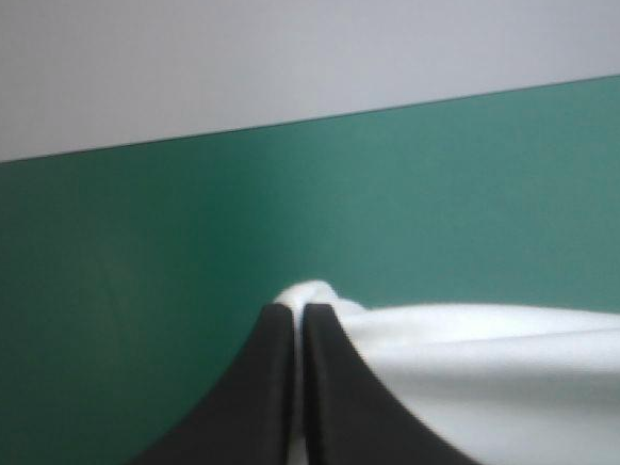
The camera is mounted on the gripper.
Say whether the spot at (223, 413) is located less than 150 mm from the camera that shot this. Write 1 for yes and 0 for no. 1
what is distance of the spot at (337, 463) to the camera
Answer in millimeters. 64
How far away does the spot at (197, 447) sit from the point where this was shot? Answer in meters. 0.067
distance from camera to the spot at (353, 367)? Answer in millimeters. 90
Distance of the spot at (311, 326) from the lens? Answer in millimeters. 105
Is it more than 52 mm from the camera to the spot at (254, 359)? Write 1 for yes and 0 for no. 1
